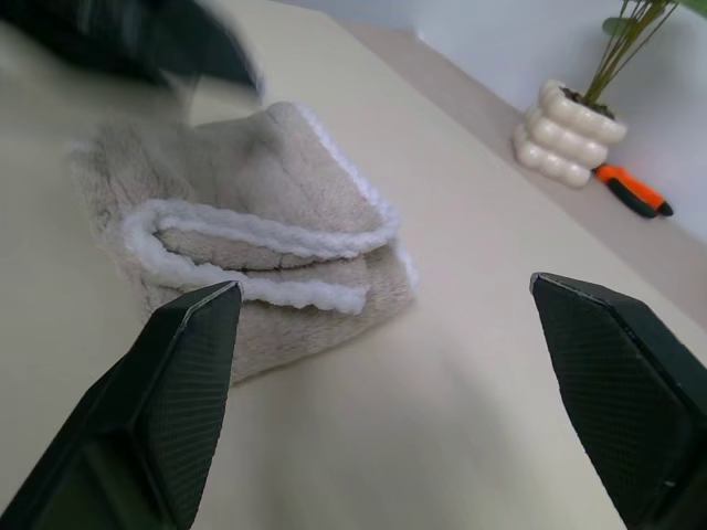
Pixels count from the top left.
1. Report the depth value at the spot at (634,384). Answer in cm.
Maybe 6.5 centimeters.
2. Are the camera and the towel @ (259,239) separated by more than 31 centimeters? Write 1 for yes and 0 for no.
0
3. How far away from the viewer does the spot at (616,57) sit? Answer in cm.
I'd estimate 44.5 centimeters.
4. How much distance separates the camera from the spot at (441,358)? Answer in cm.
About 20.0 centimeters.
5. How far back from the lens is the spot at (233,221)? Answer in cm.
I'd estimate 17.4 centimeters.
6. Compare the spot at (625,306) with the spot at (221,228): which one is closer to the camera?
Going with the spot at (625,306).
